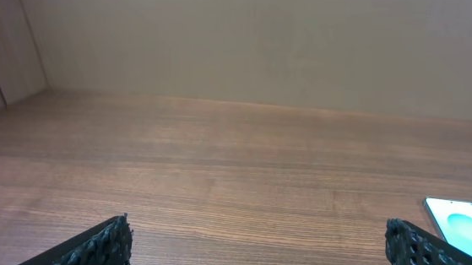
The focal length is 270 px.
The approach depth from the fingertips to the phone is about 6.6in.
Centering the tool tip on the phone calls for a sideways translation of 9.5in right.
